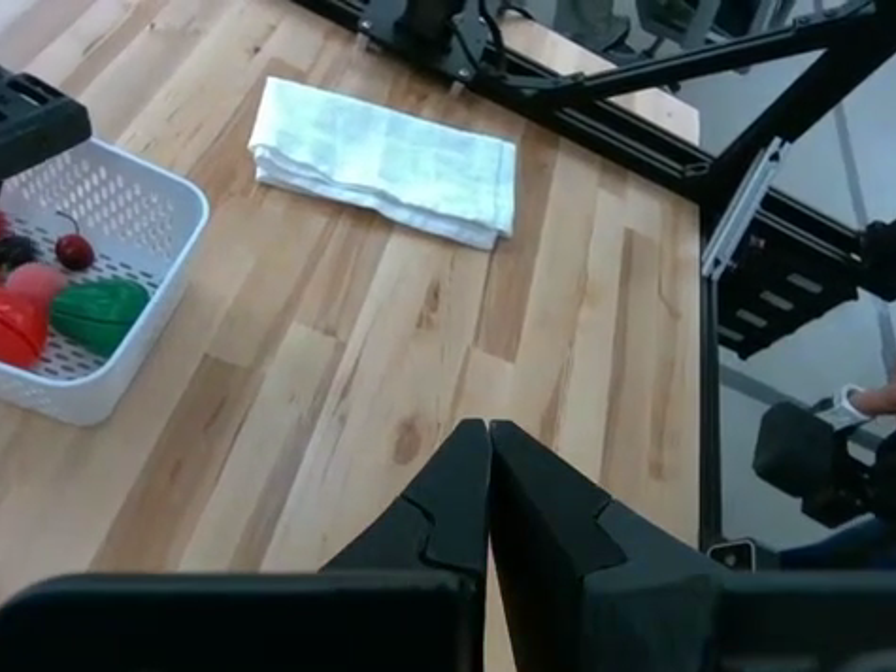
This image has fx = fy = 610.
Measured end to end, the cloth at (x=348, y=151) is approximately 23.3 centimetres.
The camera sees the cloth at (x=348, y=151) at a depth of 53.1 centimetres.
